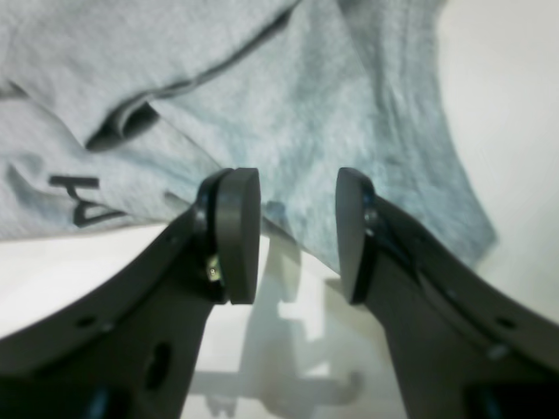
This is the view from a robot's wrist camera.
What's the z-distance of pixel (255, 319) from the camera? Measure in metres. About 0.170 m.
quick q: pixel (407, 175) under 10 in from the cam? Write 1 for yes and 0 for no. 1
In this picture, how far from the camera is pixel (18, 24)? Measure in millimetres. 207 mm.
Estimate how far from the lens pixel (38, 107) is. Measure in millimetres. Depth: 202 mm.
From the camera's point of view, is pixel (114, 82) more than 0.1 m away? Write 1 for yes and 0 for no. 1
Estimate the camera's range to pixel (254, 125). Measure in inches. The depth is 6.7 in.
